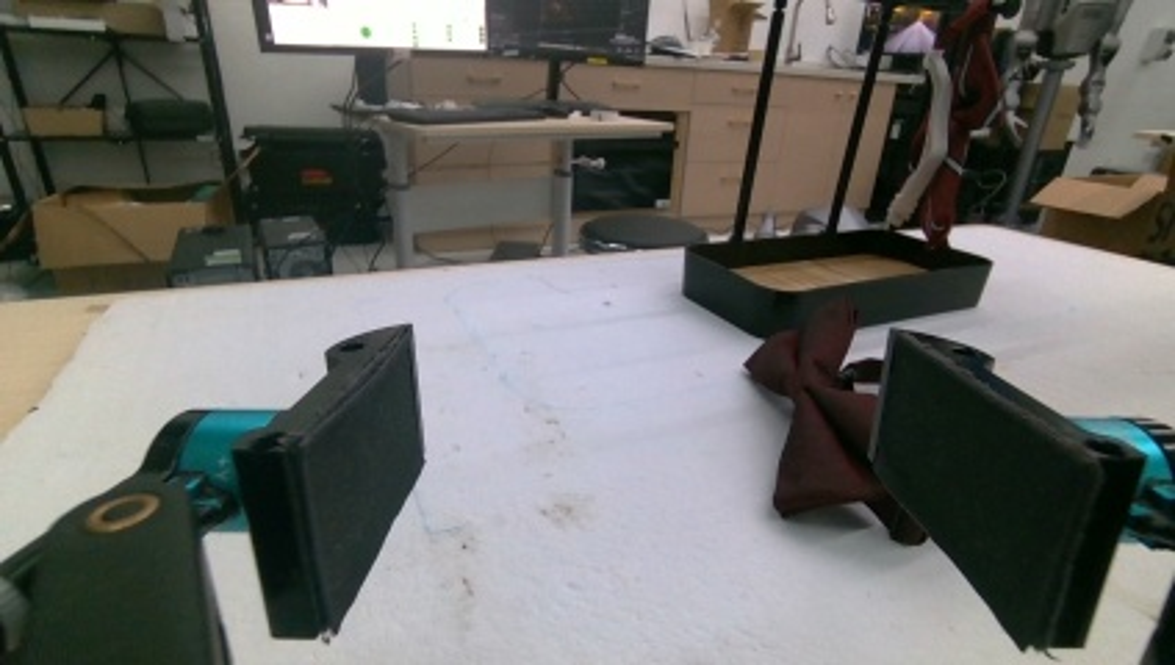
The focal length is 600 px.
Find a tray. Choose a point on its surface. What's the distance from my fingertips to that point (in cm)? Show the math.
Where the fingertips would meet: pixel (639, 372), depth: about 11.4 cm
Tray: pixel (805, 264), depth: about 44.5 cm
Ahead = object depth - fingertip depth = 44.5 - 11.4 = 33.1 cm
Right of the fingertips: about 15.1 cm
Down from the fingertips: about -5.8 cm
Straight-line distance = sqrt(ahead^2 + right^2 + down^2) = sqrt(33.1^2 + 15.1^2 + (-5.8)^2) = 36.8 cm
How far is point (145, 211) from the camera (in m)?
2.00
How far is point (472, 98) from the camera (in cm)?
242.9
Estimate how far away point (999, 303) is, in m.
0.42
